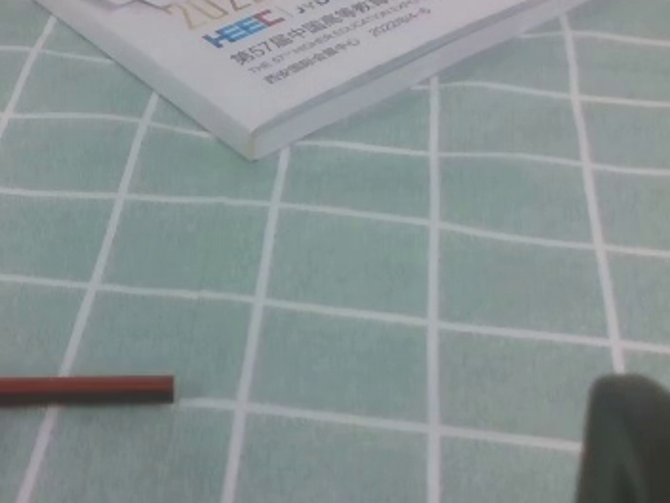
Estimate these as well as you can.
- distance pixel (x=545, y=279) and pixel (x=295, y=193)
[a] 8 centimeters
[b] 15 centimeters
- a
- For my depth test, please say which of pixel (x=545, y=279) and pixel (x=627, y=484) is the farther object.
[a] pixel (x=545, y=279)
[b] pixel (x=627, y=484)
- a
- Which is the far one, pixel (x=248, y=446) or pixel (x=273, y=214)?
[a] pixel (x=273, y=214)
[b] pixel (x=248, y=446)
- a
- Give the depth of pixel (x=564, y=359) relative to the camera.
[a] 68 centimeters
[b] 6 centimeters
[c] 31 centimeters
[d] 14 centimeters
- c
